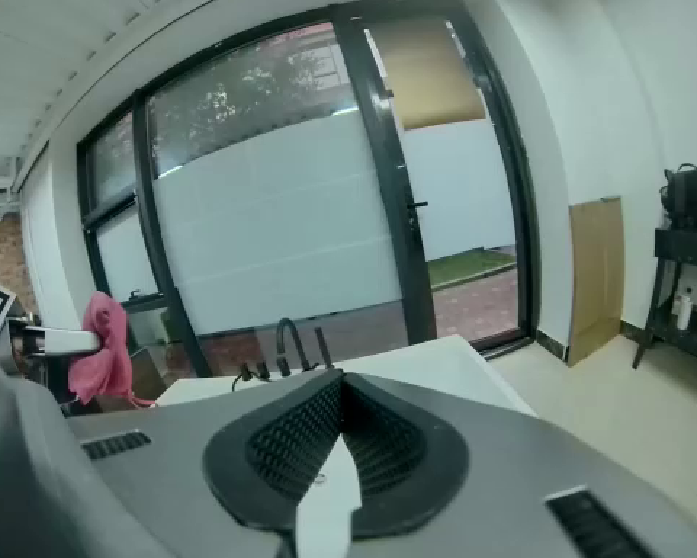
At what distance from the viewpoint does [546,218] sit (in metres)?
1.012

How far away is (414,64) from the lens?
955 millimetres

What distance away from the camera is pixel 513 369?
1166 mm

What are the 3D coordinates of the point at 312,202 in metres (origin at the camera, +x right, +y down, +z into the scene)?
(-0.199, -0.423, 1.167)

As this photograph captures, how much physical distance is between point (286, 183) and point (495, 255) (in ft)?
4.389

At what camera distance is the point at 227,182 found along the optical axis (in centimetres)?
114.0

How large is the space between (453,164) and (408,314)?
932 millimetres

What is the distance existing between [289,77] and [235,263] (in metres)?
1.185

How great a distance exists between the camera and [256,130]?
3.510 ft

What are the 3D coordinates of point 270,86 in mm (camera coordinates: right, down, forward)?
(-470, -1148, 1003)

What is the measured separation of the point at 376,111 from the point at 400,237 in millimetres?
735

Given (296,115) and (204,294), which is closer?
(296,115)

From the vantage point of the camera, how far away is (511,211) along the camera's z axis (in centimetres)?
115.2

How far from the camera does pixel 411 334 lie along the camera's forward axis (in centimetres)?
135.0

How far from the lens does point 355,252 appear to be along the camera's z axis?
4.029 feet

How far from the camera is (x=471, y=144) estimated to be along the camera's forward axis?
1.069 m

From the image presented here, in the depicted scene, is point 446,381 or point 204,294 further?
point 204,294

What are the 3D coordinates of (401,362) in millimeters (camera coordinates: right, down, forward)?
(207, 331, 830)

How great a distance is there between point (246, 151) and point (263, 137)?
0.439 feet

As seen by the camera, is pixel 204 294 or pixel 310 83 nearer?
pixel 310 83

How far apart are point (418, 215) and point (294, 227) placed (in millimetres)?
714
